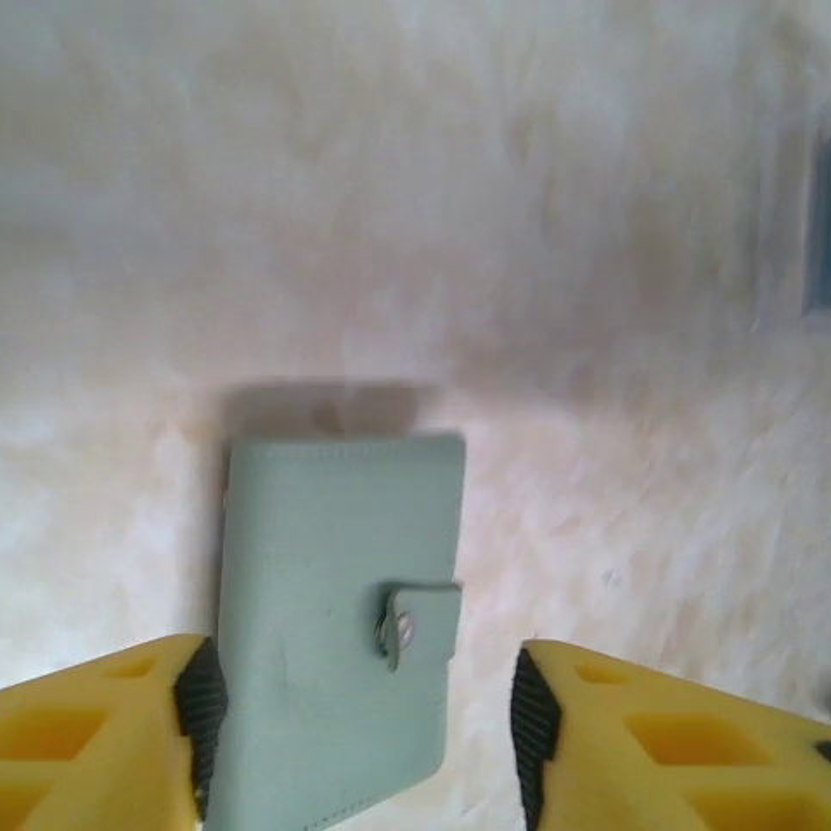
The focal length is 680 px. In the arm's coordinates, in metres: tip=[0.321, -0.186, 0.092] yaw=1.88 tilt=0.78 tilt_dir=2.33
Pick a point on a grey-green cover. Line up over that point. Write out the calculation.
Grey-green cover: pixel (340, 537)
Where the gripper would land: (127, 531)
Gap right in the image ~ 0.047 m
Gap up in the image ~ -0.007 m
Image right, in the arm's axes = (cos(yaw), sin(yaw)) = (cos(1.88), sin(1.88)) = (-0.304, 0.953)
Image up, in the arm's axes = (-sin(yaw), cos(yaw)) = (-0.953, -0.304)
Move = gap right * image right + gap up * image up = 0.047 * (-0.304, 0.953) + (-0.007) * (-0.953, -0.304) = (-0.008, 0.047) m
Goal = tip + move = (0.321, -0.186) + (-0.008, 0.047) = (0.313, -0.139) m
Distance to move = sqrt((-0.008)**2 + 0.047**2) = 0.048 m
Lined up to begin with (within 0.02 m)? 0.048 >= 0.02, so no
